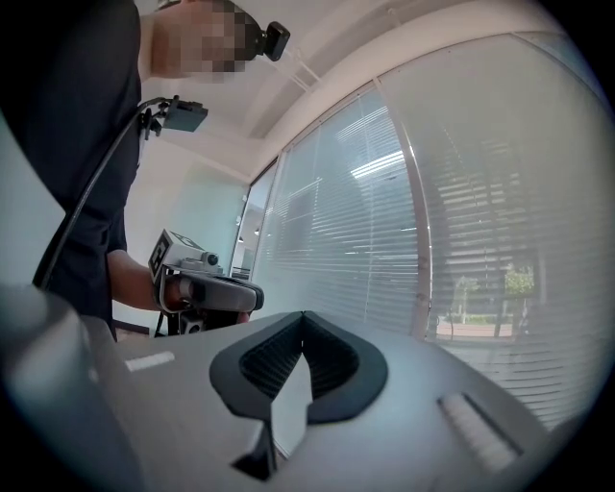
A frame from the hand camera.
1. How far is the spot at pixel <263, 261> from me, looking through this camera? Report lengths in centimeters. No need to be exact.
The spot at pixel <263, 261> sits about 99 centimeters away.
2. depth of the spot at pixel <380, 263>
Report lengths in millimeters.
Estimated at 407 millimeters.
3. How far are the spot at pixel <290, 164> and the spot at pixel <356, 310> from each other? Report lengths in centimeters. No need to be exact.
Looks like 111 centimeters.
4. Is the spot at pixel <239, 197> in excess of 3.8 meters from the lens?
no
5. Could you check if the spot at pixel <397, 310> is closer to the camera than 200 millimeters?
no
